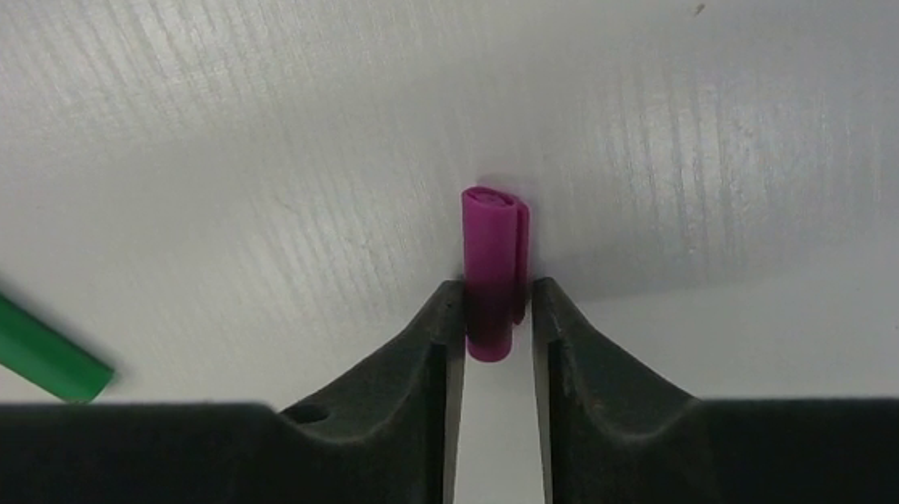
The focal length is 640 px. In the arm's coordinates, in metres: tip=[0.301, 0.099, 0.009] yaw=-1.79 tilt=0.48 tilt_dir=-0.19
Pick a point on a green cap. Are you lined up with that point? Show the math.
Green cap: at (13, 337)
Spot straight below the gripper: (497, 291)
Gap right in the picture ≈ -0.114 m
Gap up in the picture ≈ -0.009 m
Picture right, in the arm's axes = (cos(yaw), sin(yaw)) = (cos(-1.79), sin(-1.79)) = (-0.217, -0.976)
Picture up, in the arm's axes = (-sin(yaw), cos(yaw)) = (0.976, -0.217)
Move = gap right * picture right + gap up * picture up = -0.114 * (-0.217, -0.976) + (-0.009) * (0.976, -0.217) = (0.016, 0.113) m
Target = tip + move = (0.301, 0.099) + (0.016, 0.113) = (0.317, 0.212) m
Length of the move = sqrt(0.016^2 + 0.113^2) = 0.114 m
Lined up (within 0.02 m)? 0.114 >= 0.02, so no
